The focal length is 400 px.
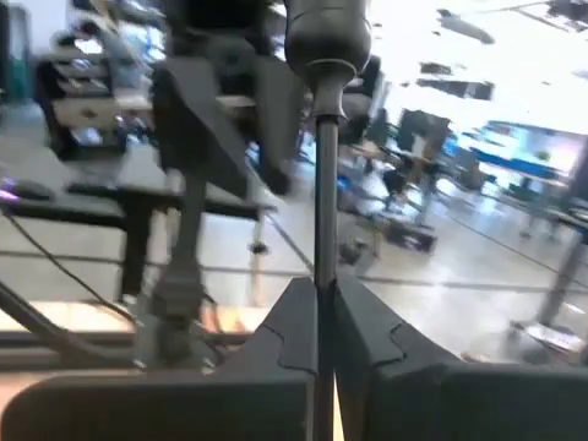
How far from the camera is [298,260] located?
343.5cm

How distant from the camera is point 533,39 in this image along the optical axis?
4.629 m

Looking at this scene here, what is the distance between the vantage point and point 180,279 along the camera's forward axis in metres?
0.600

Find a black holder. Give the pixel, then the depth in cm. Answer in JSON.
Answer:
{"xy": [322, 159], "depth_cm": 10.3}

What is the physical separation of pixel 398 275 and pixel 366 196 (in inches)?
70.52

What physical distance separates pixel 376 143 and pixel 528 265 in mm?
2294

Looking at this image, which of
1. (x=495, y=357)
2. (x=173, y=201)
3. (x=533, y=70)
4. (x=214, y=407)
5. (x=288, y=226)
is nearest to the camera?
(x=214, y=407)

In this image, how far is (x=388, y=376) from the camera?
58 mm

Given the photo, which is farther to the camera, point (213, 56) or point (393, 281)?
point (393, 281)

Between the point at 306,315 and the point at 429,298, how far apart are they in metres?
3.453

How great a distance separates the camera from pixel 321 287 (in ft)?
0.317

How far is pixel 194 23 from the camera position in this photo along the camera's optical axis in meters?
0.210

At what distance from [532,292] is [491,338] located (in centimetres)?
141.9

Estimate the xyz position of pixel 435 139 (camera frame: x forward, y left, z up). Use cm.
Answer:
(463.5, -163.0, 93.9)

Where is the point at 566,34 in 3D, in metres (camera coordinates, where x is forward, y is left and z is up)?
(4.546, -3.067, 2.089)

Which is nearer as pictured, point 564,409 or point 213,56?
point 564,409

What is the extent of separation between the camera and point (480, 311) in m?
3.251

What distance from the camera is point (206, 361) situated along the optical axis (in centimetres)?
63.5
